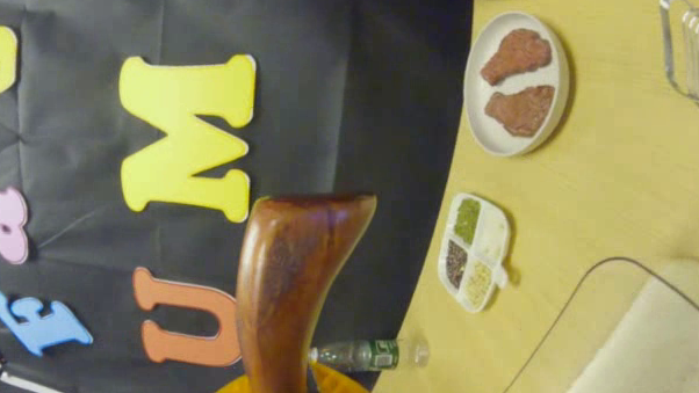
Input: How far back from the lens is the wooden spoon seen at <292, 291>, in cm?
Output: 8.1
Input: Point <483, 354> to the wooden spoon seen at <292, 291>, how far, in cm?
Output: 49.5
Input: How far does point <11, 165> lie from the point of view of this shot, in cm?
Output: 63.1
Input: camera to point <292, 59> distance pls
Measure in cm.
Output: 64.7
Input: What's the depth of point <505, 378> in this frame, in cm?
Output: 39.8
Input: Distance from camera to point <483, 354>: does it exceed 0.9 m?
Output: No.
